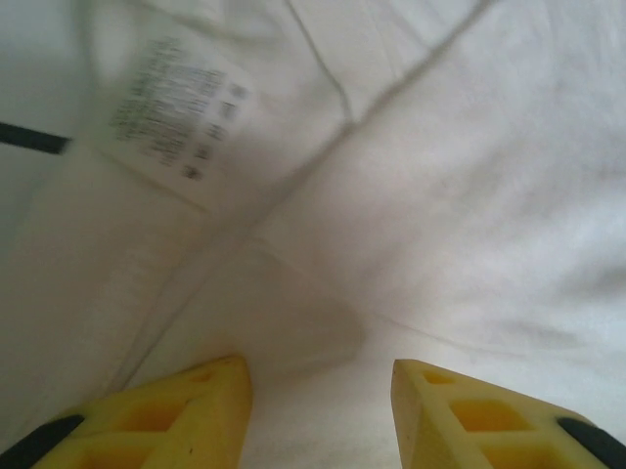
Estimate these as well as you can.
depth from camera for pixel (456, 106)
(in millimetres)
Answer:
127
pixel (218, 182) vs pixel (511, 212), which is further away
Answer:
pixel (511, 212)
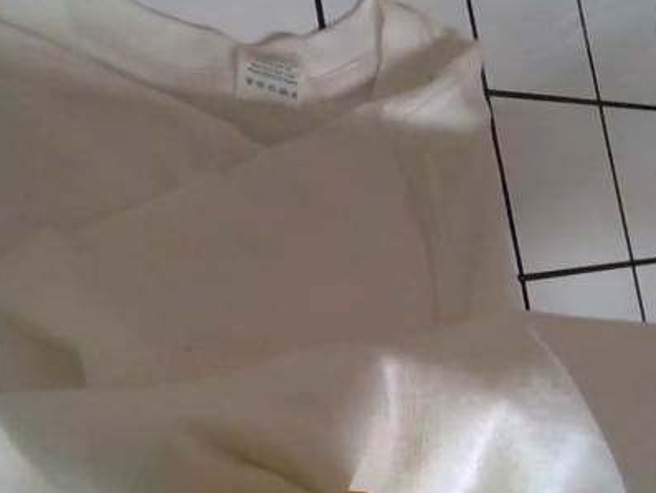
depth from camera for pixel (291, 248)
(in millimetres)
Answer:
267
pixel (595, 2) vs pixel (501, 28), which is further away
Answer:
pixel (595, 2)
